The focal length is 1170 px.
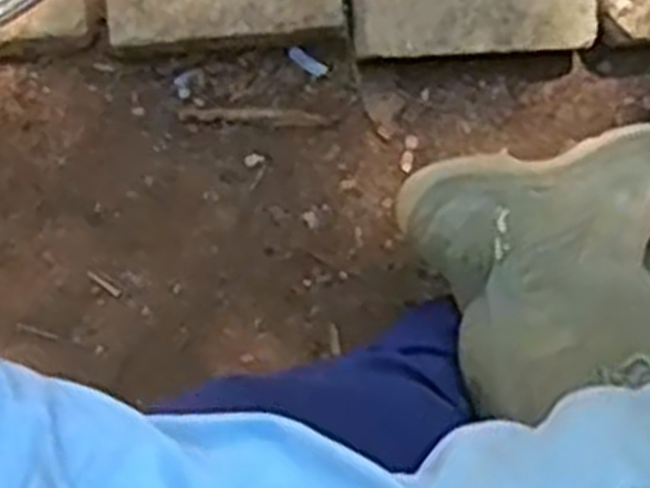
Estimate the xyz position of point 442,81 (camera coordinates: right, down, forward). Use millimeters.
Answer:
(112, -156, 1125)

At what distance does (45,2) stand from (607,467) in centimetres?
88.7

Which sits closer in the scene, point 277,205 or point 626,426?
point 626,426

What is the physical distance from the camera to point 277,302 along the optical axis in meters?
1.08

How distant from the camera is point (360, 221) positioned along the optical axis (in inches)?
43.29

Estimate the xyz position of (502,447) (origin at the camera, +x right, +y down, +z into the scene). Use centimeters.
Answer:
(3.7, 4.3, 25.8)

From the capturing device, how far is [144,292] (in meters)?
1.06

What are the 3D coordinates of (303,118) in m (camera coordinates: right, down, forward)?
(-0.021, -0.120, 1.107)

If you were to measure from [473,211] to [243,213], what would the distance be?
316 mm

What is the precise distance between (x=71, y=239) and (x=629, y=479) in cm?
89.1

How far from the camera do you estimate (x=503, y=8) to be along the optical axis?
1.06 metres

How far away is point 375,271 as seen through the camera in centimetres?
109.3

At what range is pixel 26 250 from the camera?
1.07 meters

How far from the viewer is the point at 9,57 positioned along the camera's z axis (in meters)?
1.06

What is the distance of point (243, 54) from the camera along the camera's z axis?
3.568ft

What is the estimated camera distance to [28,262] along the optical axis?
1.07 metres

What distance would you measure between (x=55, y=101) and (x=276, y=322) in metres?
0.29

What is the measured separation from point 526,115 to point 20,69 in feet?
1.59

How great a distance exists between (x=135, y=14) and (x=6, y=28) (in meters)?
0.12
